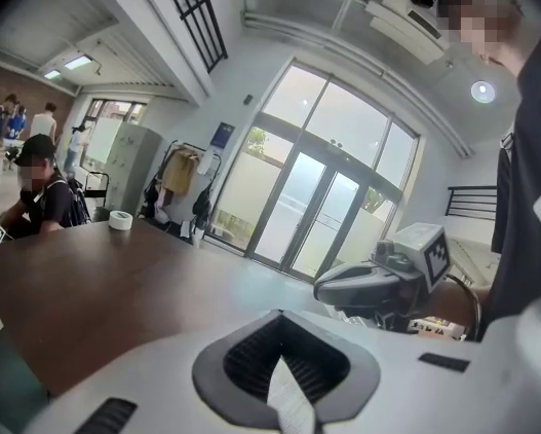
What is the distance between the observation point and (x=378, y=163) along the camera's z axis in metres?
2.919

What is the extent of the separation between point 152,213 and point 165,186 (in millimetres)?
572

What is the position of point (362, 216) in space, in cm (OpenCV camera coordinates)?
(196.6, -4.1, 300.5)

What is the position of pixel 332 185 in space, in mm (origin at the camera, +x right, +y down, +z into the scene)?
(1237, -651, 2998)

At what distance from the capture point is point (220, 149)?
268.3cm

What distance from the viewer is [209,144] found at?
2.683 meters

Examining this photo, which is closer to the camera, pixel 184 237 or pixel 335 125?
pixel 184 237

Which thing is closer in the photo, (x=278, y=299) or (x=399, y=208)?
(x=278, y=299)

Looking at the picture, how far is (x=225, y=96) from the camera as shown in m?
2.652

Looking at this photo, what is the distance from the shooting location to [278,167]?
3027mm

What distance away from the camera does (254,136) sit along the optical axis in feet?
9.860

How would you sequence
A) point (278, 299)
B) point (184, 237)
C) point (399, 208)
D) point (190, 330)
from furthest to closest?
point (399, 208)
point (184, 237)
point (278, 299)
point (190, 330)

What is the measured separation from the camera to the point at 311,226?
3.042 meters

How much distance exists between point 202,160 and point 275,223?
174.2 cm

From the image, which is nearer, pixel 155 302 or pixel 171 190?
pixel 155 302

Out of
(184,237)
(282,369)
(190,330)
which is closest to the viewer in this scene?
(282,369)

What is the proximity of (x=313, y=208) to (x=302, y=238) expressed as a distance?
64.2 cm

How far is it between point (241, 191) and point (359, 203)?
2443 millimetres

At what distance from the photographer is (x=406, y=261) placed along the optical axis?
0.156 metres

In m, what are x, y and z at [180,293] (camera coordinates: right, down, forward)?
(-0.290, 0.236, 0.420)

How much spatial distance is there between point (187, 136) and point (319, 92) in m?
2.938

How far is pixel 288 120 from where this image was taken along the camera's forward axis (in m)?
2.972

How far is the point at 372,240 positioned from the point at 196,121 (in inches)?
172.63
